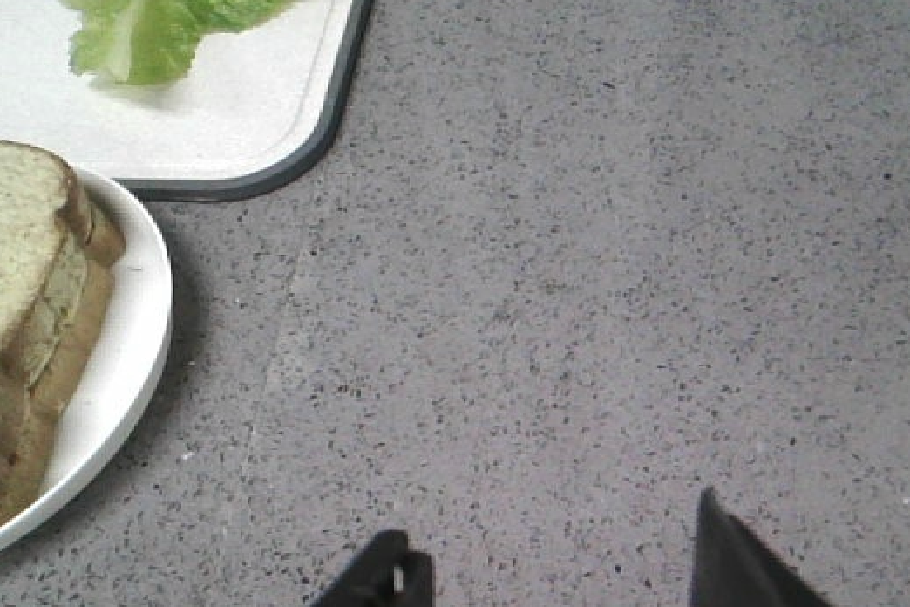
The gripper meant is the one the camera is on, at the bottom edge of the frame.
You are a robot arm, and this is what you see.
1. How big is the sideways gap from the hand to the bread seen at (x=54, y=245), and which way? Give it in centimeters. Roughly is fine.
17 centimeters to the left
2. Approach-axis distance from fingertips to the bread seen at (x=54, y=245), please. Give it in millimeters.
about 194 millimeters
